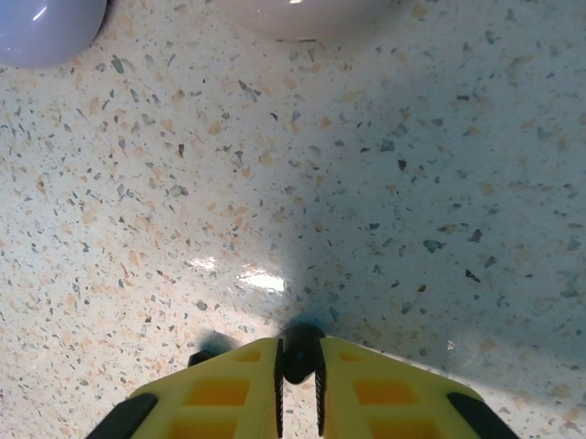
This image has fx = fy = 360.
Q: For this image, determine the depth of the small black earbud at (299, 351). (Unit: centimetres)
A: 9.6
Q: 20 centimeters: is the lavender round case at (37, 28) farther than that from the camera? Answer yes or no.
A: no
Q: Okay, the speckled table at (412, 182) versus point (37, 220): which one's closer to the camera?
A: speckled table at (412, 182)
